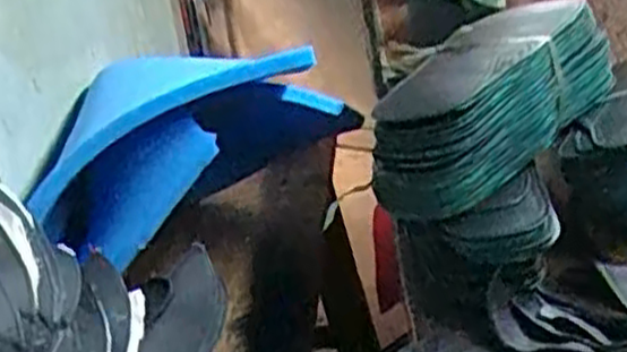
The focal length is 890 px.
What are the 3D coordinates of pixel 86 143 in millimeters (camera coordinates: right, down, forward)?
(-239, -35, 942)

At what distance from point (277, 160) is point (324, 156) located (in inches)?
2.81

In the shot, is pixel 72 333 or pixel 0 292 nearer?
pixel 0 292

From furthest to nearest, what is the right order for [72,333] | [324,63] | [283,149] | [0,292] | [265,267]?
[324,63] > [283,149] > [265,267] > [72,333] > [0,292]

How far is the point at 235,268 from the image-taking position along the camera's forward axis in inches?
46.40

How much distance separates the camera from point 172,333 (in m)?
0.857

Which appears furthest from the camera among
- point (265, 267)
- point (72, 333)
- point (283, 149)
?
point (283, 149)

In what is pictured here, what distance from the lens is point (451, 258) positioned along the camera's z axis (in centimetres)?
56.2

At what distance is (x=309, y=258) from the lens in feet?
3.958

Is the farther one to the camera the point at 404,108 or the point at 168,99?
the point at 168,99

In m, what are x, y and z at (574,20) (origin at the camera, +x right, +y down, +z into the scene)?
(0.195, -0.116, 0.653)

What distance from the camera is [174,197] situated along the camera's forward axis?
967 mm

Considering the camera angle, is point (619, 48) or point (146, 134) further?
point (146, 134)

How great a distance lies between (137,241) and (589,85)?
1.682 ft

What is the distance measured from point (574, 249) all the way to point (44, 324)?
43.5 centimetres

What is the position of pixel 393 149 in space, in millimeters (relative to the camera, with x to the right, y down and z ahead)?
(50, -16, 558)

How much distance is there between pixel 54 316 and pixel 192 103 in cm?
29.8

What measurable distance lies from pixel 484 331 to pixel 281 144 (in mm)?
809

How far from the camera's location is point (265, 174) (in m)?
1.361

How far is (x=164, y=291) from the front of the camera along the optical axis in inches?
34.40

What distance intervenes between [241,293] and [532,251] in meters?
0.664

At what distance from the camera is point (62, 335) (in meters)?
0.767

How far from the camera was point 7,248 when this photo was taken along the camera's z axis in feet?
2.466
